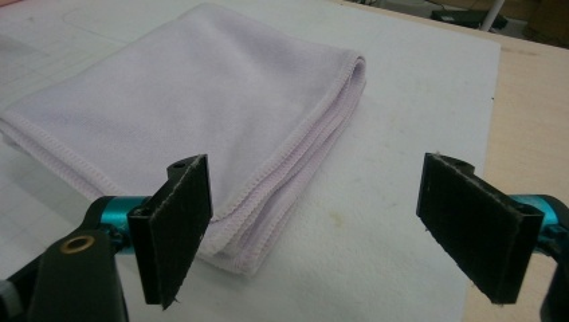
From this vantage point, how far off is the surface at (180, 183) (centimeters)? 7.7
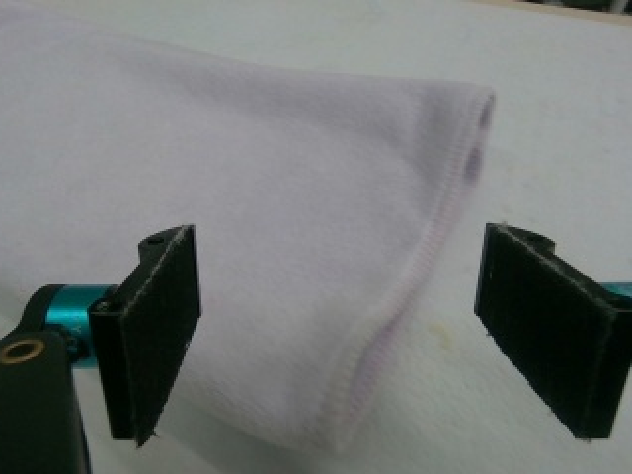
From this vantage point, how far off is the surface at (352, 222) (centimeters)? 19.3
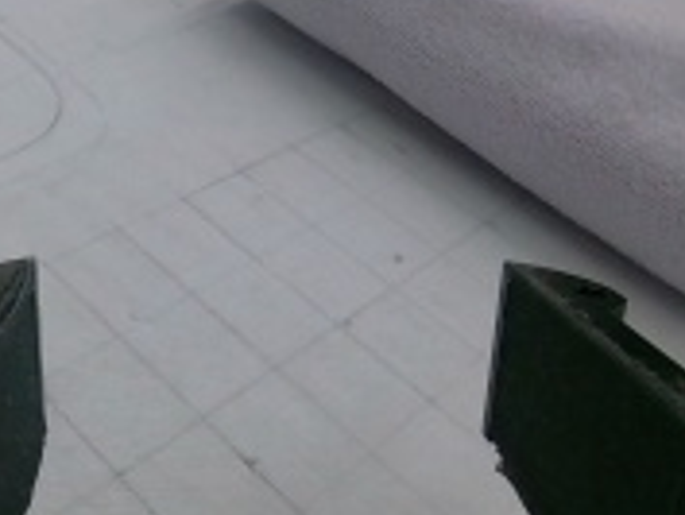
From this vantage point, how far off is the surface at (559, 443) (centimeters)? 9.4
